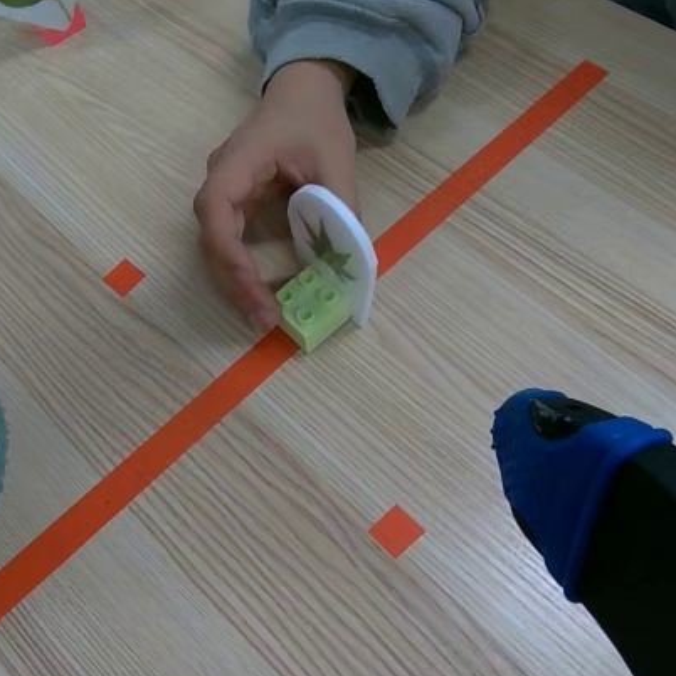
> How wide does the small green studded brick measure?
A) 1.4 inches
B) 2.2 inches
A)
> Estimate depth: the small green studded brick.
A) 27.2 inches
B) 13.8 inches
B)
